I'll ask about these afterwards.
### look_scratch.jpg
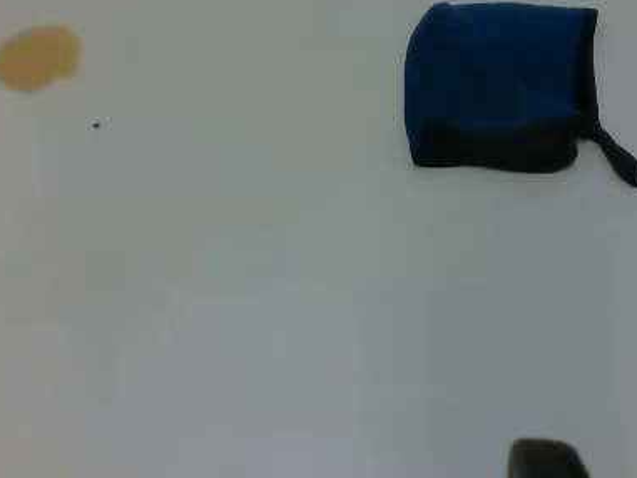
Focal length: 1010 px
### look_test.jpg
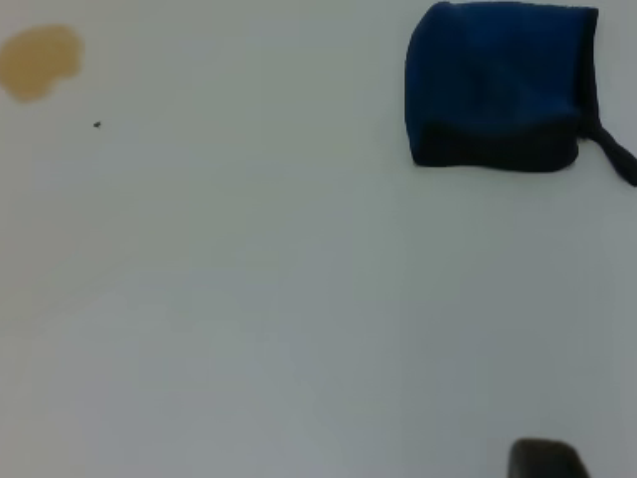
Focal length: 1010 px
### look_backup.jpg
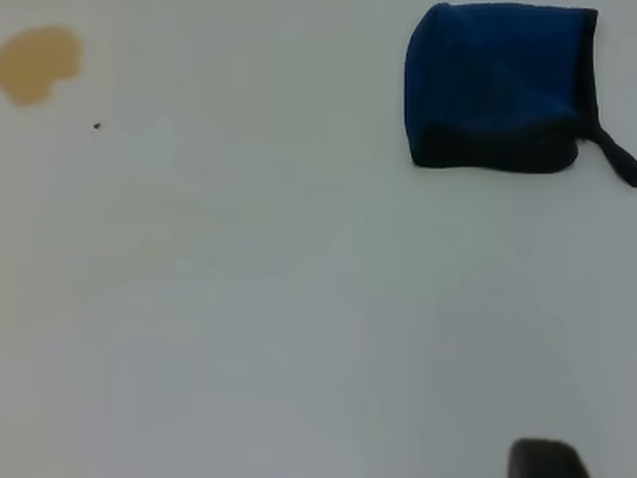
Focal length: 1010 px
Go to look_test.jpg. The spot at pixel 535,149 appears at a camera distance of 22.9 inches.
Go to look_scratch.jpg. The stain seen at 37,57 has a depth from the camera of 24.8 inches.
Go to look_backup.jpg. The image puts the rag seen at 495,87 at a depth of 23.8 inches.
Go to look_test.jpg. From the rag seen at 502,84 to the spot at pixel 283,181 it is 5.7 inches.
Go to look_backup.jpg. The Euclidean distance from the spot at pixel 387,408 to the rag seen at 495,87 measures 8.4 inches.
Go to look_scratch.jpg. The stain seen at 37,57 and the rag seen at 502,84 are 11.2 inches apart.
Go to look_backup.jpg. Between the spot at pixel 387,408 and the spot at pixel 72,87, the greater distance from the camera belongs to the spot at pixel 72,87.
